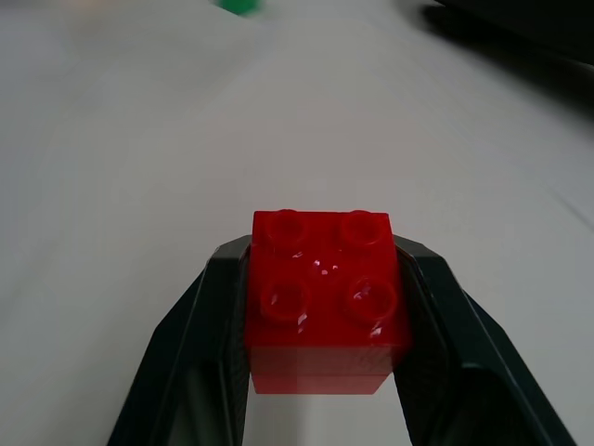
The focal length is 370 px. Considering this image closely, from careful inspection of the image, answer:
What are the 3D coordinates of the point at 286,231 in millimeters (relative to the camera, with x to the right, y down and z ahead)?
(-1, 2, 81)

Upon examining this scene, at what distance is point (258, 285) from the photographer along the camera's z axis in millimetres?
74

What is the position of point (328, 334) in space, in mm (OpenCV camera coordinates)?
(7, 21, 68)

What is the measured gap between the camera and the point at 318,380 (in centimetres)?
8.4

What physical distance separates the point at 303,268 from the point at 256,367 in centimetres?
2.3

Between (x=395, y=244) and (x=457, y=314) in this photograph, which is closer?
(x=457, y=314)

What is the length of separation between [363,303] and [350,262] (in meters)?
0.010

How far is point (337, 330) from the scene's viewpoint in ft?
0.225

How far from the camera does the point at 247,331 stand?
70 mm

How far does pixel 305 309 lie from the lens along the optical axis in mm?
68

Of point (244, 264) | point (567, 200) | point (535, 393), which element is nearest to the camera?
point (535, 393)

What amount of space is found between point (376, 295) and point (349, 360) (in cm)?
1.5

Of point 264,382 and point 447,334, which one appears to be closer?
point 447,334

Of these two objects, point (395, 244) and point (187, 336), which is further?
point (395, 244)

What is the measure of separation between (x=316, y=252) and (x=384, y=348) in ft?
0.076

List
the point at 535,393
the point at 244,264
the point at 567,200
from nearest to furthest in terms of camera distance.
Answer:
the point at 535,393 → the point at 244,264 → the point at 567,200

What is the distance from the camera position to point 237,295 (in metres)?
0.066

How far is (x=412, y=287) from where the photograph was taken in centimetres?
7.0

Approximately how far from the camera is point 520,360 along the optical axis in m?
0.058

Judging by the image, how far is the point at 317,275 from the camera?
75 millimetres

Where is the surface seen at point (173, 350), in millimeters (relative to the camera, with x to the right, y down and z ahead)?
(-19, 21, 59)
